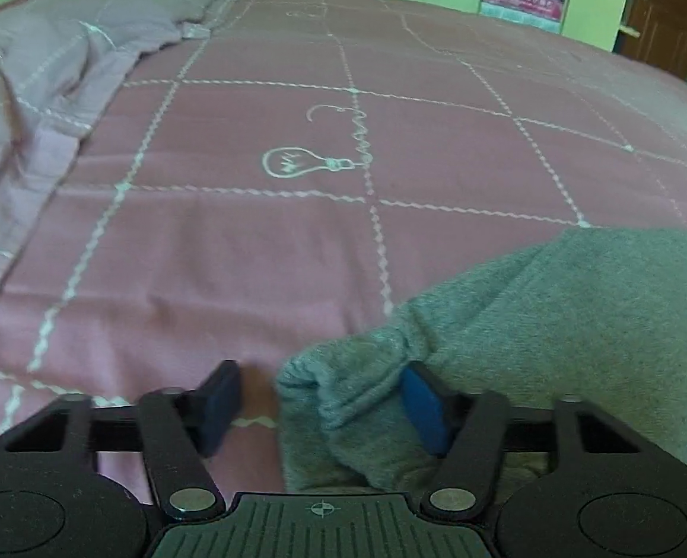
Need to know if point <159, 248> is further from the camera than point <203, 408>.
Answer:
yep
How far does the camera sit from point <143, 24>, in centimetres? Number only.
Answer:
40.1
What distance separates point <64, 89> from the camera, in centimetres? Number only.
Answer:
28.1
Roughly how much farther back than point <141, 122> is point <553, 18>, in centimetres? Number only.
Answer:
120.0
